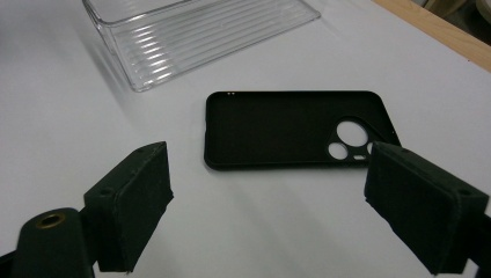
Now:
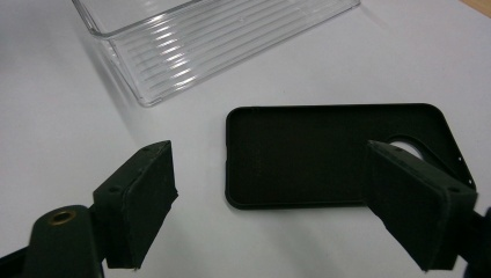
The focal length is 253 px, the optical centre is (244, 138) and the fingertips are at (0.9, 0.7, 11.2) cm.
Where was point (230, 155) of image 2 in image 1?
[208, 129]
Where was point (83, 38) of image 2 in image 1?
[83, 37]
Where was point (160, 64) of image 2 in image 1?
[150, 58]
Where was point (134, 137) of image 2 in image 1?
[128, 117]
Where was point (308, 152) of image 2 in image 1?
[274, 127]
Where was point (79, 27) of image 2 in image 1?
[79, 25]
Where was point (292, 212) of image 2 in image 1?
[260, 172]
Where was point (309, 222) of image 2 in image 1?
[274, 180]
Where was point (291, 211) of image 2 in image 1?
[259, 171]
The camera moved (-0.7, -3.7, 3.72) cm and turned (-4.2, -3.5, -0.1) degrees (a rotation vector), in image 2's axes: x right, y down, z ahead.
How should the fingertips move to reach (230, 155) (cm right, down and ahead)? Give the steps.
Same point in image 1: (208, 129)
Lens distortion: small
Without the rotation = (208, 129) rotated by (4.2, 3.5, 0.1) degrees = (224, 110)
Disparity in y = 110 - 155 = -45 px
Pixels from centre = 110 - 138 = -28 px
Depth = (focal length * move down - pixels from centre * move ahead) / disparity = (253 * (-3.7) - (-28) * 3.72) / (-45) = (-936.1 - (-104.16)) / (-45) = -831.94 / (-45) = 18.5 cm
Right of the camera = (x - centre x) * depth / focal length = (230 - 244) * 18.5 / 253 = -1.0 cm
Down from the camera = (y - centre y) * depth / focal length = (155 - 138) * 18.5 / 253 = 1.2 cm
From the fingertips = (right, down, depth) - fingertips = (-1.0, 1.2, 18.5) - (0.9, 0.7, 11.2) = (-1.9, 0.5, 7.3) cm
Between the fingers? no
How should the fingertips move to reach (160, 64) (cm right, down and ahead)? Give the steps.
Same point in image 1: (150, 58)
Lens distortion: small
Without the rotation = (150, 58) rotated by (4.2, 3.5, 0.1) degrees = (165, 39)
Disparity in y = 39 - 64 = -25 px
Pixels from centre = 39 - 138 = -99 px
Depth = (focal length * move down - pixels from centre * move ahead) / disparity = (253 * (-3.7) - (-99) * 3.72) / (-25) = (-936.1 - (-368.28)) / (-25) = -567.82 / (-25) = 22.7 cm
Right of the camera = (x - centre x) * depth / focal length = (160 - 244) * 22.7 / 253 = -7.5 cm
Down from the camera = (y - centre y) * depth / focal length = (64 - 138) * 22.7 / 253 = -6.6 cm
From the fingertips = (right, down, depth) - fingertips = (-7.5, -6.6, 22.7) - (0.9, 0.7, 11.2) = (-8.4, -7.3, 11.5) cm
Between the fingers? no
